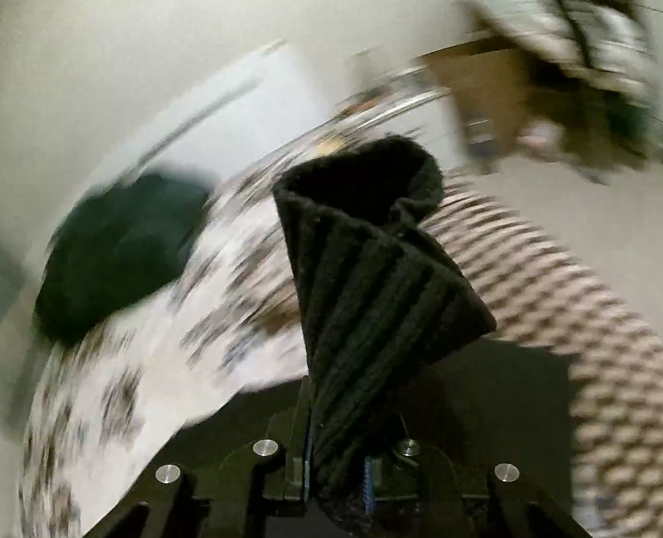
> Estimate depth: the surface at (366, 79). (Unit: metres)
1.655 metres
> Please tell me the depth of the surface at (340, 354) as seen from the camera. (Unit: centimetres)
7.3 centimetres
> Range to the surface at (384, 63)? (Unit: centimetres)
161.8 centimetres
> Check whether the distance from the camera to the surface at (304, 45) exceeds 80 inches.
no
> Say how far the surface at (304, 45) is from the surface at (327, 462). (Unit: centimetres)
197.5 centimetres
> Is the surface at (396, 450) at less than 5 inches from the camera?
yes
